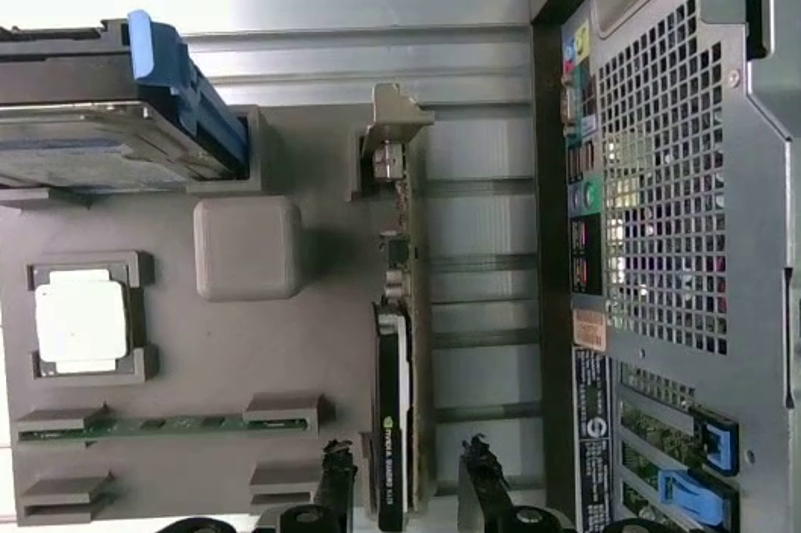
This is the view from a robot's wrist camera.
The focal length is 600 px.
Q: When painting this scene from back to front, would the square metal CPU socket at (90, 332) be painted before the silver perforated drive cage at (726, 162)?
A: yes
Q: Put a dot at the midpoint of the square metal CPU socket and the silver perforated drive cage: is the silver perforated drive cage to the dot's right or left?
A: right
Q: If the silver perforated drive cage should be pushed toward the square metal CPU socket, do the fingers go on its right or left side in the camera image?
A: right
Q: If a lamp at the camera lit two equally pale objects, which would get more light, the square metal CPU socket or the silver perforated drive cage?
A: the silver perforated drive cage
